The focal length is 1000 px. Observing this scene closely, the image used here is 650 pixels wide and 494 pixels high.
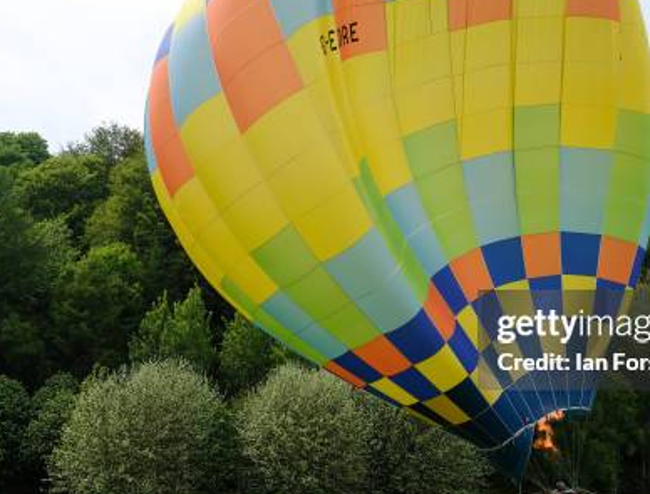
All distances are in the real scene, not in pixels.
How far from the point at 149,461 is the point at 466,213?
30.6 meters

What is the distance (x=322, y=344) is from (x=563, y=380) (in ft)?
13.3

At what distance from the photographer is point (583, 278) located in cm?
1630

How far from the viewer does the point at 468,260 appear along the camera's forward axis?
52.6 ft

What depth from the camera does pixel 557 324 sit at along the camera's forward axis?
15.9 metres

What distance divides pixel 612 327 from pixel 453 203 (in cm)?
341

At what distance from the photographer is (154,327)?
55464mm

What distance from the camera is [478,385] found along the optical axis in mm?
15727

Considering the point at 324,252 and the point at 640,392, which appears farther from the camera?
the point at 640,392

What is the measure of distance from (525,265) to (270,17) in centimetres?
586

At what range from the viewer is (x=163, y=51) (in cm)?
1906

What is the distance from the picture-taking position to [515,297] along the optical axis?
15.9 meters

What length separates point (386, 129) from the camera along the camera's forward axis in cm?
1608

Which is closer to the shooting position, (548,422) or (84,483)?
(548,422)

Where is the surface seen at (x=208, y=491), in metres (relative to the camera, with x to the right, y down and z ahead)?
(-5.34, 11.27, 46.87)

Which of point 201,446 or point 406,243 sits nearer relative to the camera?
point 406,243

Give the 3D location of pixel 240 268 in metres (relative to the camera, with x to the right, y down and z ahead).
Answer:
(-1.47, 0.37, 17.51)

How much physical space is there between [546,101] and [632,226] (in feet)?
9.09

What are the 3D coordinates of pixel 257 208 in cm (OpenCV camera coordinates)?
(-112, -64, 1654)

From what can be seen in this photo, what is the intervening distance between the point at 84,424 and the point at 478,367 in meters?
32.2

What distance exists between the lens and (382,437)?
1800 inches
